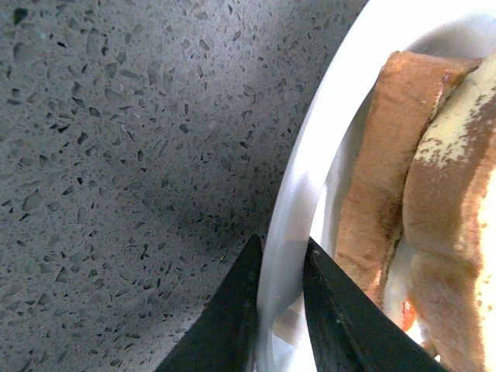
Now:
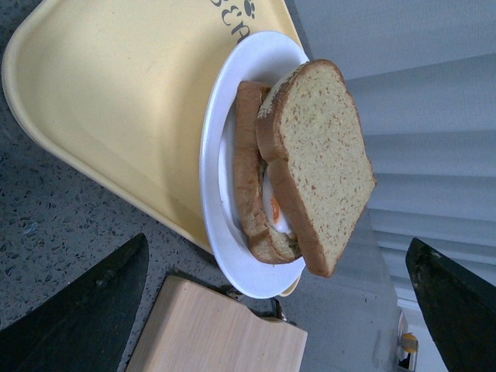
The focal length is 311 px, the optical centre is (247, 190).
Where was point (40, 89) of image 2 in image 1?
out of view
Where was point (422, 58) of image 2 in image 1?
out of view
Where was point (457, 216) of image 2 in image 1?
out of view
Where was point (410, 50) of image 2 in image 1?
out of view
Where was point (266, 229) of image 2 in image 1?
out of view
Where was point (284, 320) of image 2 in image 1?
out of view
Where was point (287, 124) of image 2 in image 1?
out of view
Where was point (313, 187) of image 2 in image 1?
out of view
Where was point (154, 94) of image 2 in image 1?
out of view
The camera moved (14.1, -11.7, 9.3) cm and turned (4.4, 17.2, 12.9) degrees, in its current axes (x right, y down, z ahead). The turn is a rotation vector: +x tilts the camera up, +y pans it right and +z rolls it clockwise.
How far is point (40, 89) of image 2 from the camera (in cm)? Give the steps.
Same point in image 1: out of view, so can't triangulate
Estimated depth ~ 12.6 cm
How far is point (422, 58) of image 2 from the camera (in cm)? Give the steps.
Same point in image 1: out of view, so can't triangulate
Estimated depth ~ 33.6 cm
